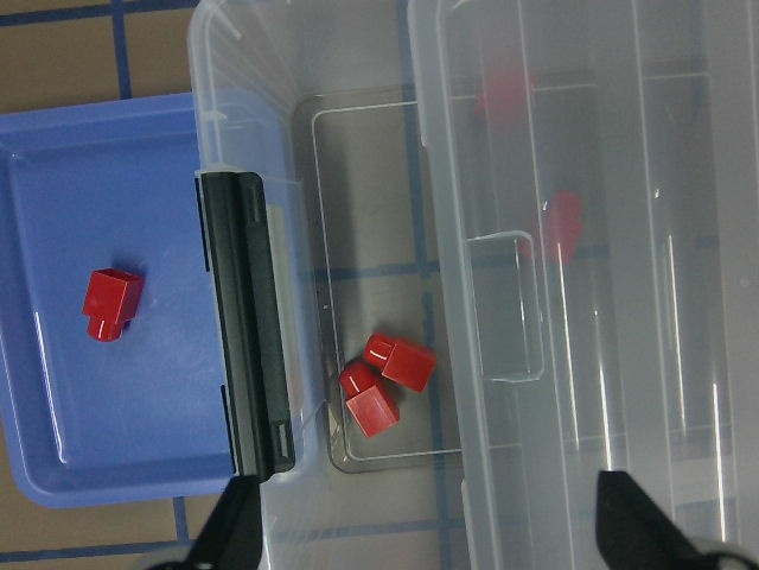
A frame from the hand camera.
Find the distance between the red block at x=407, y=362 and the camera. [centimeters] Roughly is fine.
It's about 44 centimeters away.
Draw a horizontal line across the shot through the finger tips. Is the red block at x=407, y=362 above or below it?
The red block at x=407, y=362 appears above the finger tips in the shot.
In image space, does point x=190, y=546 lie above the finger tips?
No.
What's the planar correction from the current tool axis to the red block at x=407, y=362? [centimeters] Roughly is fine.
Move 1 centimeter right and 3 centimeters down.
